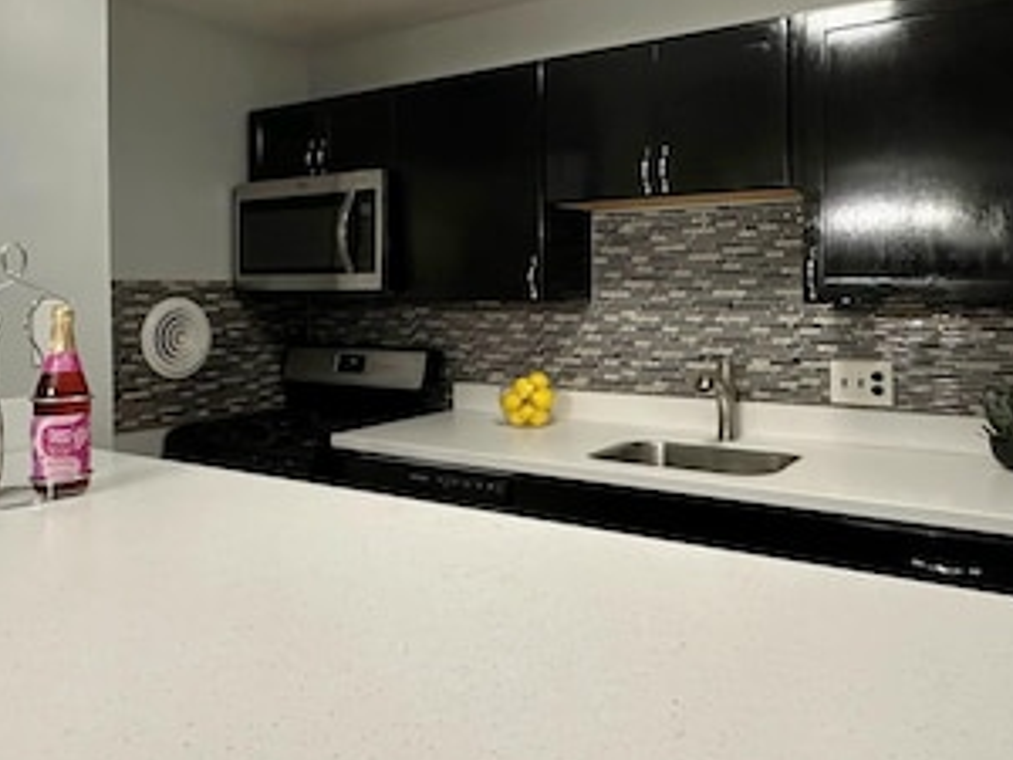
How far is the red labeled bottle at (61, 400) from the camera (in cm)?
123.3
